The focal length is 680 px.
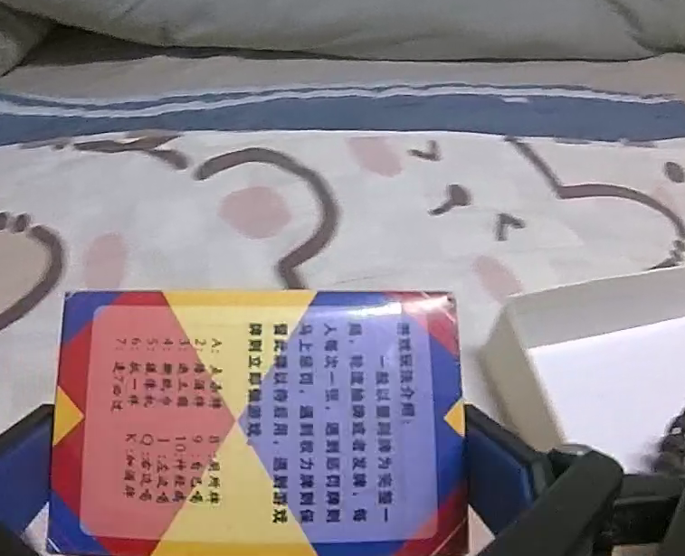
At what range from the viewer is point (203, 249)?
0.425 meters

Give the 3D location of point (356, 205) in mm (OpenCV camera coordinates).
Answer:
(10, -49, 461)

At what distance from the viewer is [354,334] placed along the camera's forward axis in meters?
0.138

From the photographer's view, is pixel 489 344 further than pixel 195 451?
Yes

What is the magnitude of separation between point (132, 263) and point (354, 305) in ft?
0.988

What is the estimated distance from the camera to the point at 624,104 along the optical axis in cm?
64.5

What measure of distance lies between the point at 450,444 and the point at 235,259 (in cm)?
30.9

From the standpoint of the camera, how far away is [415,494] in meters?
0.127

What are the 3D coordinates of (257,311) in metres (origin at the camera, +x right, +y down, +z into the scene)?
(-0.017, 0.007, 0.138)

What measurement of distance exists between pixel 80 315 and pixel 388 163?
0.376 metres

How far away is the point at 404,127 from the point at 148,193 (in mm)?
208

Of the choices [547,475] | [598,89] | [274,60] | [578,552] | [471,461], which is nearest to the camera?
[578,552]

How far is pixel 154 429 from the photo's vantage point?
12.6 cm

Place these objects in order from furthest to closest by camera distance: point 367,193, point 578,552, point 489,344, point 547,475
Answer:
point 367,193, point 489,344, point 547,475, point 578,552

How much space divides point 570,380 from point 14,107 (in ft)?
1.504

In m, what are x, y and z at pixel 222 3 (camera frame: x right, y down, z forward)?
(-0.106, -0.253, 0.578)

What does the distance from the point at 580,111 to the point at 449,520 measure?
57.4cm

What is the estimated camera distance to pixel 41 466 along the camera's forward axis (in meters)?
0.119

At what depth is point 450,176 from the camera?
0.495 metres

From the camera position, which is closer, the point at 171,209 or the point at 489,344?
the point at 489,344

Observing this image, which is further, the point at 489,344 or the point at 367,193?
the point at 367,193

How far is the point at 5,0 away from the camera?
0.507 meters

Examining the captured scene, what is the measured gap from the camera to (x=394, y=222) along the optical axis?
0.460 metres
